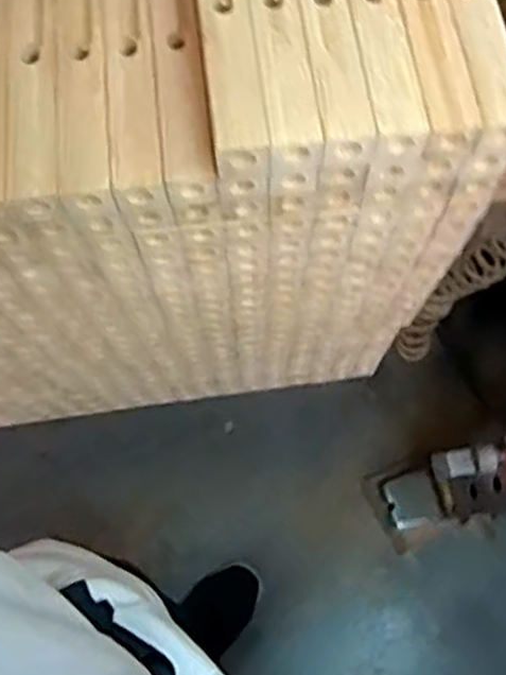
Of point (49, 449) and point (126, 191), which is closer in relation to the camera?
point (126, 191)

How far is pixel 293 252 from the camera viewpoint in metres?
0.454

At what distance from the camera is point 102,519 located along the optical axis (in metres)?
1.568

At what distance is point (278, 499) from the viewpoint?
1543 mm

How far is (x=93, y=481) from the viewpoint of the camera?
61.93 inches

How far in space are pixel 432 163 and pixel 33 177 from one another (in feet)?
0.619

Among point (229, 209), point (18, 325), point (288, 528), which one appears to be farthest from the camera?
point (288, 528)

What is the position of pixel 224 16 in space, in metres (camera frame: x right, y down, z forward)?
(-0.014, -0.153, 0.356)

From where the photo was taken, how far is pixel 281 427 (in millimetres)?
1562

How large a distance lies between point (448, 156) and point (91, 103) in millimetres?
175

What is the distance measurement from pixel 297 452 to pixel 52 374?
2.978 ft

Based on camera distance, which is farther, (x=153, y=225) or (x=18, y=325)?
(x=18, y=325)

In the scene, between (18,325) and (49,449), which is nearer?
(18,325)

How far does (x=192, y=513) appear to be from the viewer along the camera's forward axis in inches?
61.59

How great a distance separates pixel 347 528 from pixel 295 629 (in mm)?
199

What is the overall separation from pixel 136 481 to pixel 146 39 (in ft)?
4.188

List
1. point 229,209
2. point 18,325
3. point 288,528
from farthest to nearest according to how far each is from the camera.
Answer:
1. point 288,528
2. point 18,325
3. point 229,209

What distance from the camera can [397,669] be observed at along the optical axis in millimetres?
1487

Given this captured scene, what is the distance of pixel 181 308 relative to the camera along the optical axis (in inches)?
21.20

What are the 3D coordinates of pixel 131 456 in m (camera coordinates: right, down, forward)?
(-0.238, 0.229, 1.574)

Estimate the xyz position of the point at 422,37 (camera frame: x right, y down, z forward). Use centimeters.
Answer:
(8.0, -14.2, 35.0)

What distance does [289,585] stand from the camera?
1496 millimetres

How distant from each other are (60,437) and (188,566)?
13.68 inches
